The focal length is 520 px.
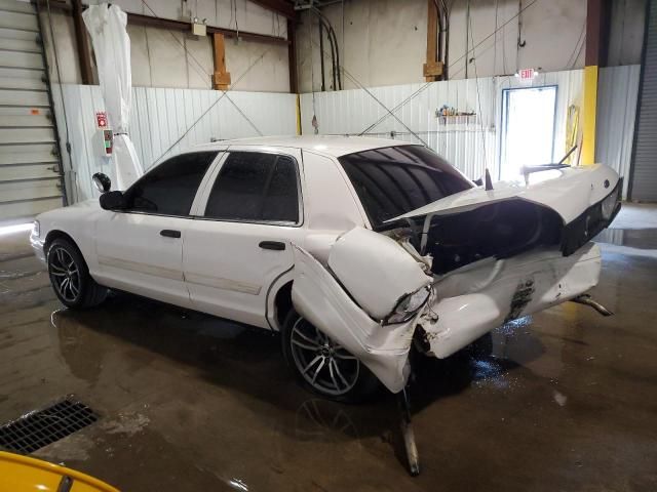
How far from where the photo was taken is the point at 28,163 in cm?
922

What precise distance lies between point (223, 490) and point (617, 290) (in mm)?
4146

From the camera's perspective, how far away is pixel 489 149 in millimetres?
10391

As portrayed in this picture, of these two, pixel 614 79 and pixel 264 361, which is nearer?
pixel 264 361

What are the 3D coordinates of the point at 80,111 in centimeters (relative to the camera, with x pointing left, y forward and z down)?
(443, 921, -241)

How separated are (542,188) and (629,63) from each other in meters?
8.30

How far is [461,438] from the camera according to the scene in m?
2.71

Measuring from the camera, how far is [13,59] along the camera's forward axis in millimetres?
8867

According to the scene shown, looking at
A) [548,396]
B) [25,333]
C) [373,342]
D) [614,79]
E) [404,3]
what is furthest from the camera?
[404,3]

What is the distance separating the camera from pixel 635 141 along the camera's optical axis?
9312 mm

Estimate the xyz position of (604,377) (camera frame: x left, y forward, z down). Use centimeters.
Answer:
(-175, 328, 84)

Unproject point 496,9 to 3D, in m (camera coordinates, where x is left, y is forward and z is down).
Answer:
(-3.35, 10.28, -4.72)

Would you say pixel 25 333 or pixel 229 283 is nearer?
pixel 229 283

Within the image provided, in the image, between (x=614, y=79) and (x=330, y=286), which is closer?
(x=330, y=286)

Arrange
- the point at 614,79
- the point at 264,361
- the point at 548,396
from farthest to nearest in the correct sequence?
the point at 614,79
the point at 264,361
the point at 548,396

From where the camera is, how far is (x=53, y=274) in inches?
192

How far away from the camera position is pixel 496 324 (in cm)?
291

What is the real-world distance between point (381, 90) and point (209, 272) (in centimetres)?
914

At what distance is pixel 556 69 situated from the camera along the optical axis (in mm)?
9820

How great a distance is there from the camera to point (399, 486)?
2.36 metres

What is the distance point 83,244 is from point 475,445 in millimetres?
3559

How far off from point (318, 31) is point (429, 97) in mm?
3969

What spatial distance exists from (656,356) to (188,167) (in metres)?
3.56
